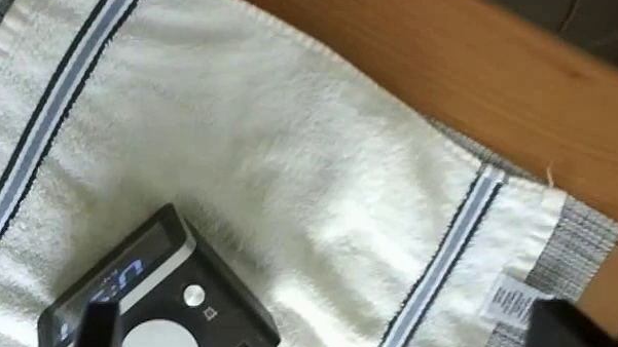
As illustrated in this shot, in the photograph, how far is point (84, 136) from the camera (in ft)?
1.289

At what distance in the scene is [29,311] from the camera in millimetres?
398

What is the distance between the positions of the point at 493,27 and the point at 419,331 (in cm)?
17.1

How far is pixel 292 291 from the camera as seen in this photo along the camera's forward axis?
16.45 inches

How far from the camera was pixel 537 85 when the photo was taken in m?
0.440

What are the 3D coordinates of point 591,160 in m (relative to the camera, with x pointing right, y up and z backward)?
(0.153, 0.006, -0.450)

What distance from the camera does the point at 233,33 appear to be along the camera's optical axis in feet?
1.308

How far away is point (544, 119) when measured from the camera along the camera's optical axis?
0.443m

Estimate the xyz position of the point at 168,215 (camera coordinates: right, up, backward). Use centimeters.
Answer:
(-7.4, -2.2, -38.9)

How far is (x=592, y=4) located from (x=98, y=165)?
91.3cm

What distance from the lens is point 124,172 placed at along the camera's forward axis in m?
0.398

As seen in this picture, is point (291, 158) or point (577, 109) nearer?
point (291, 158)

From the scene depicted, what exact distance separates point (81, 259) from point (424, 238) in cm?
18.9

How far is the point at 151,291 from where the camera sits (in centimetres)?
34.7

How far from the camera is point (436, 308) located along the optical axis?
0.437 metres

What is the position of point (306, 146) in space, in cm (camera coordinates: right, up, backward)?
(-0.2, 1.4, -41.1)

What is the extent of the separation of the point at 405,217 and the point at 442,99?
0.220ft

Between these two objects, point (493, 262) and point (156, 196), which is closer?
point (156, 196)

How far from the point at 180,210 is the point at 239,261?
42 mm

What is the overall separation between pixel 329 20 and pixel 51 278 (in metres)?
0.206

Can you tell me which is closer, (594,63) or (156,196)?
(156,196)
